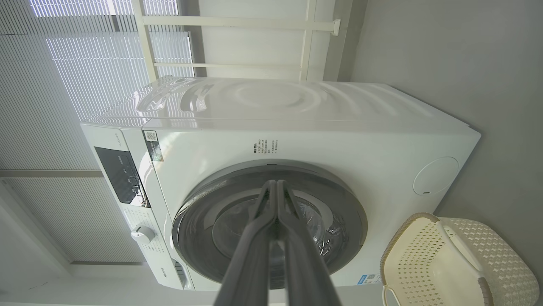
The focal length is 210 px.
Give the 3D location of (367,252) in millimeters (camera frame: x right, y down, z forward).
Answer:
(286, 293, 592)

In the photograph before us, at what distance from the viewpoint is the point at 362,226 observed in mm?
454

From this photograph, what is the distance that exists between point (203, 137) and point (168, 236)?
1.033ft

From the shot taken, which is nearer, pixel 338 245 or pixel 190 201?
pixel 190 201

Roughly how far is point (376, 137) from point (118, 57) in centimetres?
129.9

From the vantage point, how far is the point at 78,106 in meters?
1.173

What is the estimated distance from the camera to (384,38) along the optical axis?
28.77 inches

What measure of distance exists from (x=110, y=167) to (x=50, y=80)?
3.939 ft

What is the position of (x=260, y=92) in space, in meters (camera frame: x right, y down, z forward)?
(-0.024, -0.164, 0.565)

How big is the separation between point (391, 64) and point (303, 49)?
0.469 m

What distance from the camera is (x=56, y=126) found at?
122.1 centimetres

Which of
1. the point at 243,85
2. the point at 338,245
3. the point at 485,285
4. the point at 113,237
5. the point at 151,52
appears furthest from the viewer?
the point at 113,237

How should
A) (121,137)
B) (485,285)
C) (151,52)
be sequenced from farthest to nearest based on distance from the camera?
(151,52) > (121,137) > (485,285)

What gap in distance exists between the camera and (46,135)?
1.240m

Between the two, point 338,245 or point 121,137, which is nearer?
point 121,137

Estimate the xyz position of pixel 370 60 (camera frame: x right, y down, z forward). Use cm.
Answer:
(41.2, -37.4, 82.8)

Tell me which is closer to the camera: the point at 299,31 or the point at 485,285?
the point at 485,285

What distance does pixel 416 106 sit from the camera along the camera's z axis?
1.696ft

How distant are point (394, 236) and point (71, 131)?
174.3 centimetres

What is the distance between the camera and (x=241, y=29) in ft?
3.257

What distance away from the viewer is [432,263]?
518mm

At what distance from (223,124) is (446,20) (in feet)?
1.988

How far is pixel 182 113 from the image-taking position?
42.7 centimetres
